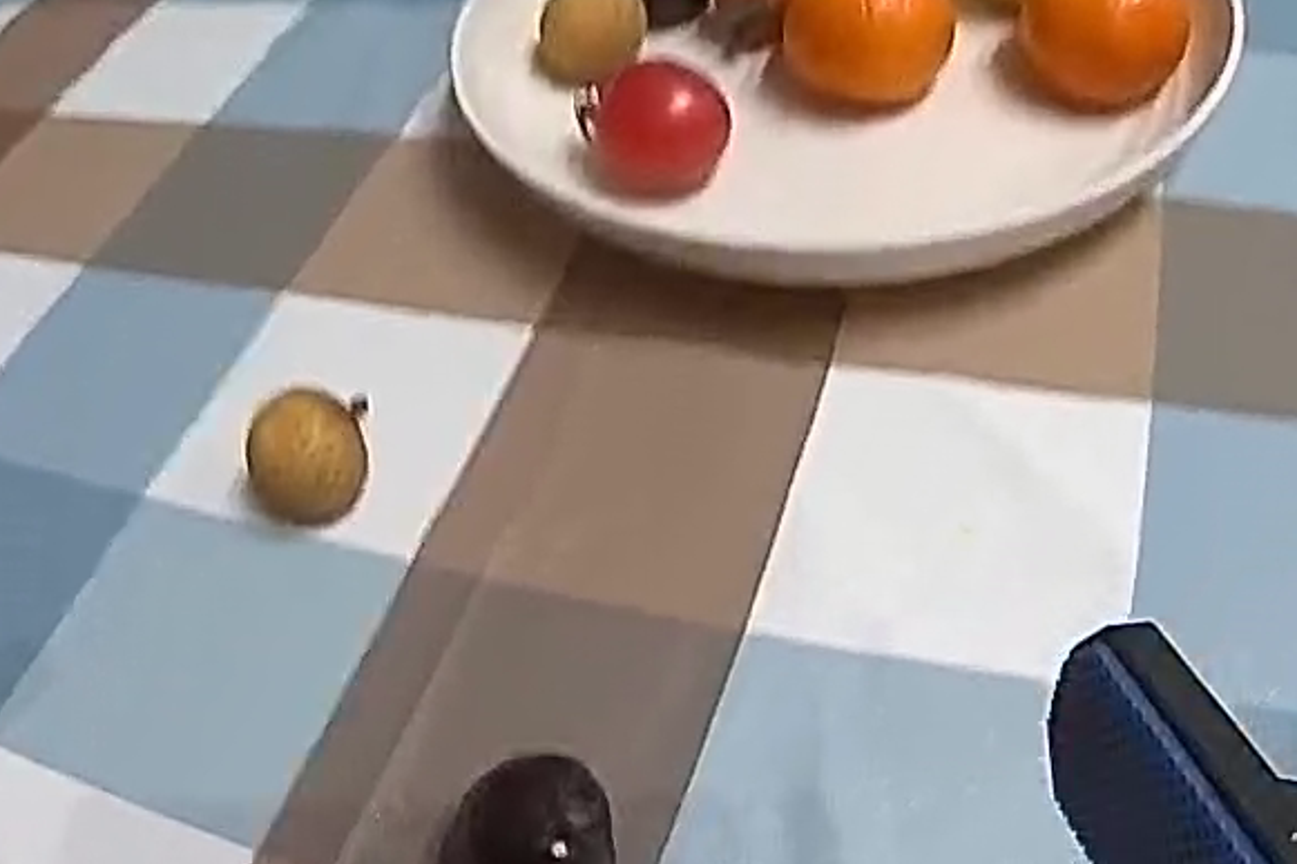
In the real world, how wide is the red tomato at 659,126? No need to be exact.
Answer:
32 mm
ok so the cream plate at 969,177 and the small brown fruit at 313,438, which one is further away from the camera in this shot
Answer:
The cream plate
Give me the depth of the red tomato at 659,126. No need to be exact.
Answer:
301 mm
Measure the straight-line distance from the small brown fruit at 313,438 to the red tomato at 659,126. No need to be exact.
Answer:
105 mm
